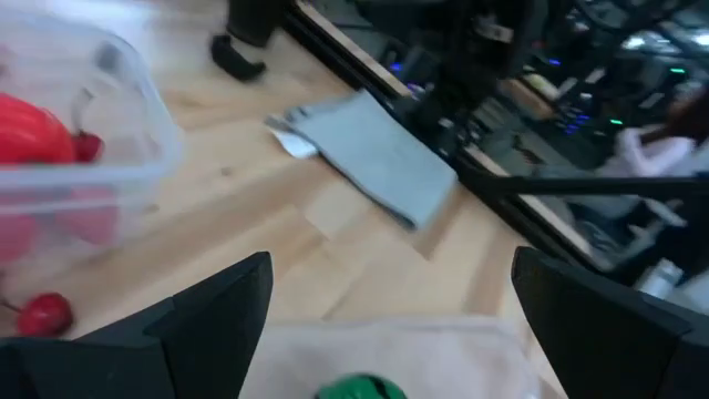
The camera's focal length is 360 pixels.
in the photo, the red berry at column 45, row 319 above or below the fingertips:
Below.
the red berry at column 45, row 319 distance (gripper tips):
16 centimeters.
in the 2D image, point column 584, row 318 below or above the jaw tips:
Below.
